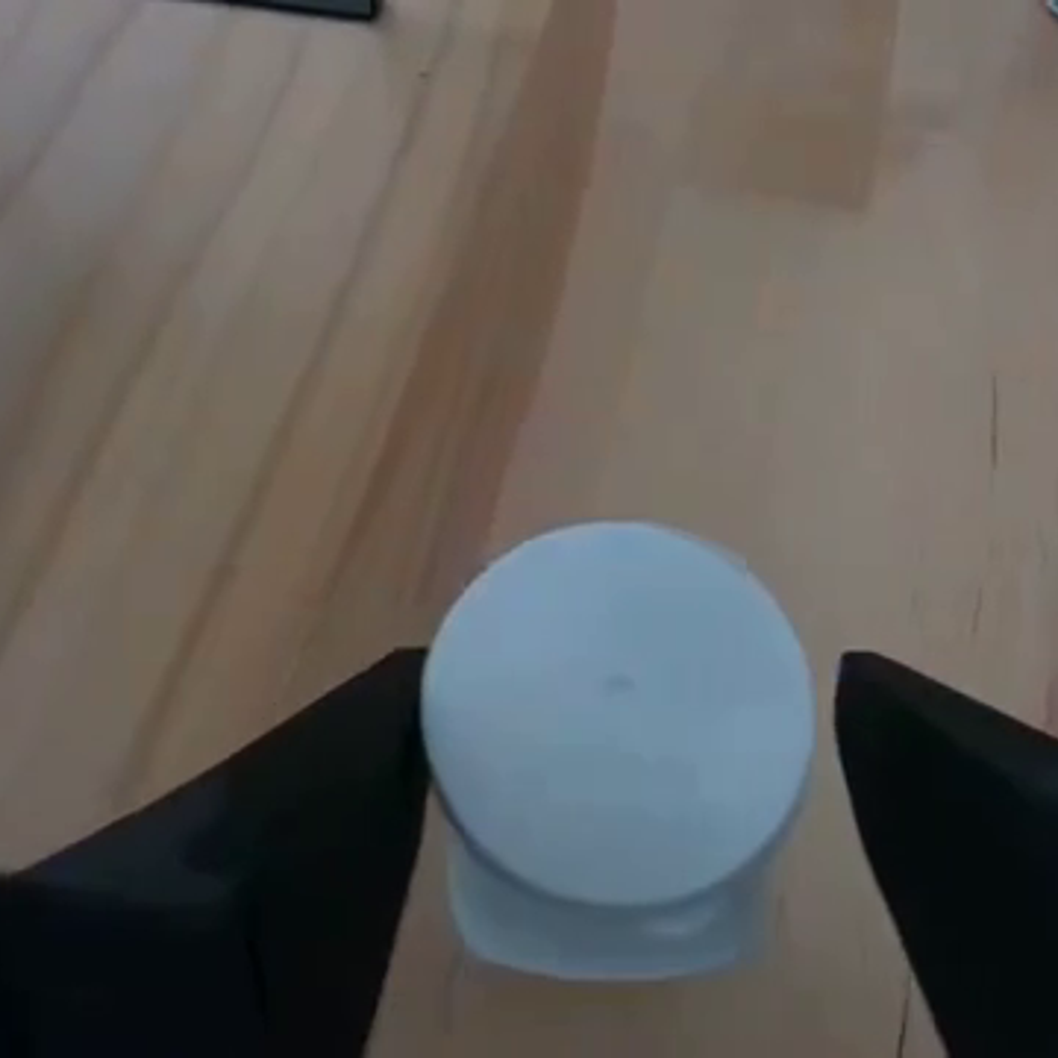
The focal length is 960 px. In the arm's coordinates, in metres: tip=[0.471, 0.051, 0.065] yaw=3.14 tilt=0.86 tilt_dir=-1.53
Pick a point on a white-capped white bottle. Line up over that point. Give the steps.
White-capped white bottle: pixel (618, 721)
Where the gripper would land: (653, 705)
Error right in the picture: about -0.004 m
Error up in the picture: about -0.009 m
Picture right, in the arm's axes = (cos(yaw), sin(yaw)) = (cos(3.14), sin(3.14)) = (-1.000, 0.002)
Picture up, in the arm's axes = (-sin(yaw), cos(yaw)) = (-0.002, -1.000)
Move = error right * picture right + error up * picture up = -0.004 * (-1.000, 0.002) + (-0.009) * (-0.002, -1.000) = (0.004, 0.009) m
New position = tip + move = (0.471, 0.051) + (0.004, 0.009) = (0.475, 0.060) m
Length of the move = sqrt(0.004^2 + 0.009^2) = 0.010 m
Lined up to begin with (within 0.02 m)? 0.010 < 0.02, so yes
